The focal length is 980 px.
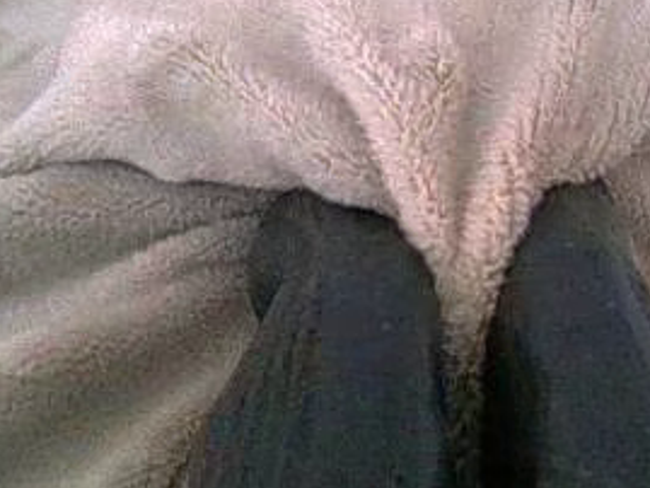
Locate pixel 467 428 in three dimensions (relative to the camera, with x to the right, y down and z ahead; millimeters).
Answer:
(11, 14, 75)

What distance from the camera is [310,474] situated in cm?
6.2

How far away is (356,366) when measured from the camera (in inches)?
2.60

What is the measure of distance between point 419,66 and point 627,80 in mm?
24

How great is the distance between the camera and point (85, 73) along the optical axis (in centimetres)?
10.1

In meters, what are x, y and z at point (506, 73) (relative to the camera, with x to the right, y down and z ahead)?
(0.016, -0.015, 0.087)

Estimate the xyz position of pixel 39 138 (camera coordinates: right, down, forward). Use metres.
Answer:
(-0.030, -0.011, 0.105)

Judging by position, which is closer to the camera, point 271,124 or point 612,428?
point 612,428

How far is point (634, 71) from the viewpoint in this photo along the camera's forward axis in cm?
9.3

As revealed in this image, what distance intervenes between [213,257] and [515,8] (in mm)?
41

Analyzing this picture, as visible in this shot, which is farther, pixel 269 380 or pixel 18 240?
pixel 18 240

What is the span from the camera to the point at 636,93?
0.092m

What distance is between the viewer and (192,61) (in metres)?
0.093

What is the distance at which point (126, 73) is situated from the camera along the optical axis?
97 millimetres

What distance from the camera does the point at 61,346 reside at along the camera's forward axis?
99 millimetres

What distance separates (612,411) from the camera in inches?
2.54

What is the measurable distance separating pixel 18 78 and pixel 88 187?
0.106ft

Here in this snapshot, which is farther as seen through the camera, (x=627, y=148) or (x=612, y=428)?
(x=627, y=148)

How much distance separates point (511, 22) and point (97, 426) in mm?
57

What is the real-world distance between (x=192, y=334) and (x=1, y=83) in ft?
0.159

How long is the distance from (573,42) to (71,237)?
5.6 cm
